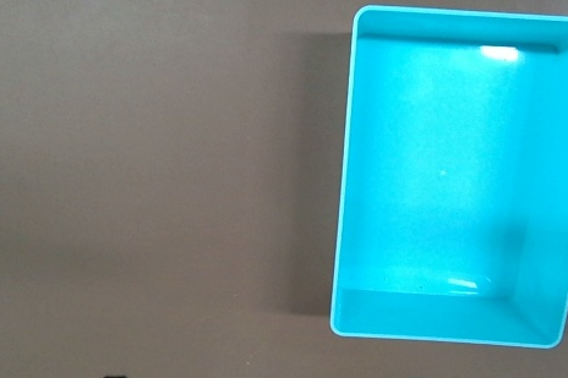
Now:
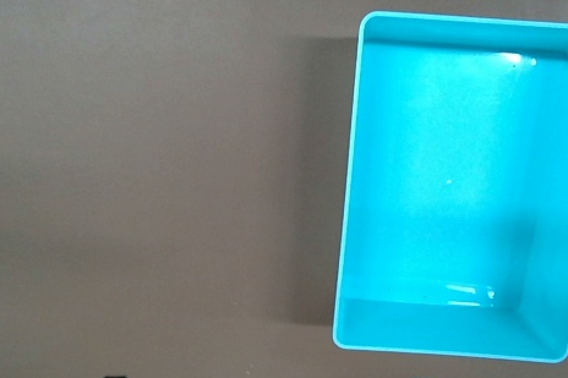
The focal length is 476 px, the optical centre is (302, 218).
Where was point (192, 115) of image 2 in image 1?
[192, 110]
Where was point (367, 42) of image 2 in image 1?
[361, 36]
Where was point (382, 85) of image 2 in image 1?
[377, 79]
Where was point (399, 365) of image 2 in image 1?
[397, 351]
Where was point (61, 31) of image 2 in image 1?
[63, 28]
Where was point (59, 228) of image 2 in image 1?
[61, 222]
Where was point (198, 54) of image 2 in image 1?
[197, 50]
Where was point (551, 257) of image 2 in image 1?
[543, 246]
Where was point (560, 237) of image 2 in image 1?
[551, 226]
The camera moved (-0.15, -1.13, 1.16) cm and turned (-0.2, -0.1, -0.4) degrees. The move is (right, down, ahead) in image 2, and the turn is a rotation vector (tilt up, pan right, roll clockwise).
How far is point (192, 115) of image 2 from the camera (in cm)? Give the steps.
In image 1: (192, 110)
Lens distortion: small
With the camera's turn undone = (192, 110) rotated by (0.2, 0.1, 0.4) degrees = (194, 108)
Parallax in y = 108 - 115 = -7 px, too small to triangulate
Depth by eye ≈ 52.5 cm
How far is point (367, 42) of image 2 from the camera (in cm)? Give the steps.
In image 1: (361, 36)
Lens distortion: small
With the camera's turn undone = (361, 36) rotated by (0.2, 0.1, 0.4) degrees = (363, 34)
Parallax in y = 34 - 42 = -8 px, too small to triangulate
Depth by eye ≈ 49.9 cm
